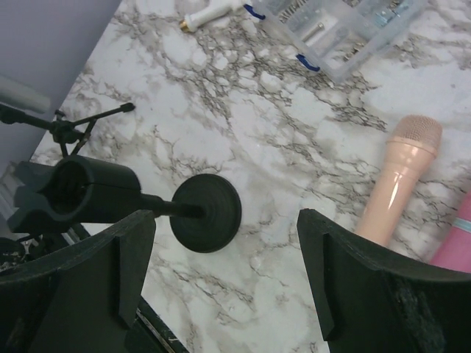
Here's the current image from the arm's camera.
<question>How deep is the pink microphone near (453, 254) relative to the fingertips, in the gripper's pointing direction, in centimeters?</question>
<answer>Close to 3.3 centimeters.</answer>
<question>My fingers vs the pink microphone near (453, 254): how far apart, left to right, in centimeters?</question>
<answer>Just about 20.4 centimeters to the right.</answer>
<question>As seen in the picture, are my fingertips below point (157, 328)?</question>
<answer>No.</answer>
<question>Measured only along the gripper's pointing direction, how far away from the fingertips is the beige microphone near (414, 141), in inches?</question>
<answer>The beige microphone near (414, 141) is 4.9 inches ahead.</answer>
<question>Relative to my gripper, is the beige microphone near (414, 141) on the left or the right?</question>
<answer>Right, that's it.</answer>
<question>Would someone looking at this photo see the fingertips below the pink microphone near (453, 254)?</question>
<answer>No.</answer>
